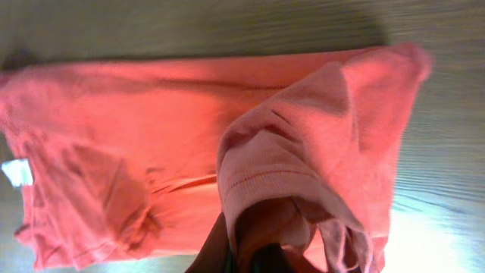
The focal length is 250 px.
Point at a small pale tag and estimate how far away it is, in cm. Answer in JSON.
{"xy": [16, 167], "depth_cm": 33.1}
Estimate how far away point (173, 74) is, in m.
0.268
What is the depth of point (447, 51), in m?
0.214
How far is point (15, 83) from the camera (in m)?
0.306
